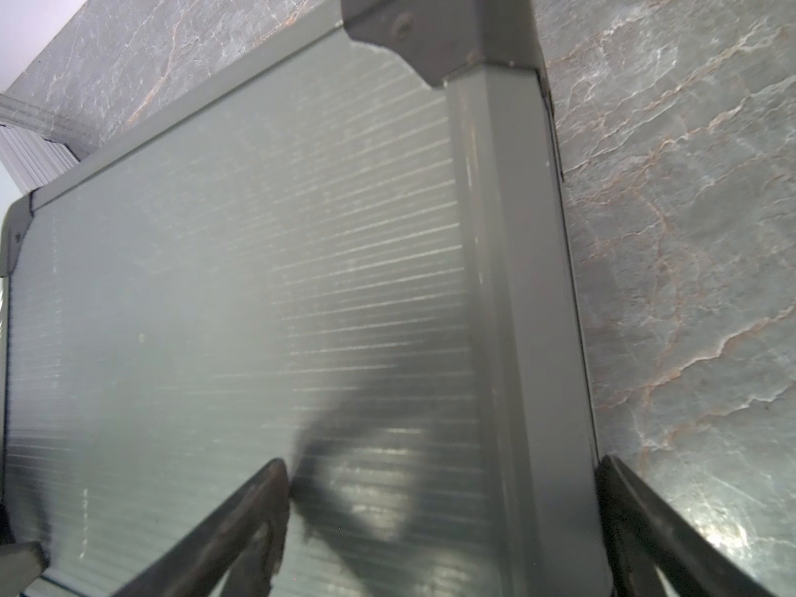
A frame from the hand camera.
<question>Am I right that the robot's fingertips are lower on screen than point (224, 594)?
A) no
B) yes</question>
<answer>A) no</answer>
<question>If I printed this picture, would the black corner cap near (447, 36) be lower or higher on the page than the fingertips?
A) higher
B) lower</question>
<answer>A) higher</answer>
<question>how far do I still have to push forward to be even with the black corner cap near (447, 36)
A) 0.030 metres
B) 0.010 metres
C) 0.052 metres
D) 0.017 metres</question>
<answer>A) 0.030 metres</answer>
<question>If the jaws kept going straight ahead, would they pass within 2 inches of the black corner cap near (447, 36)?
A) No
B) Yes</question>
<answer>A) No</answer>
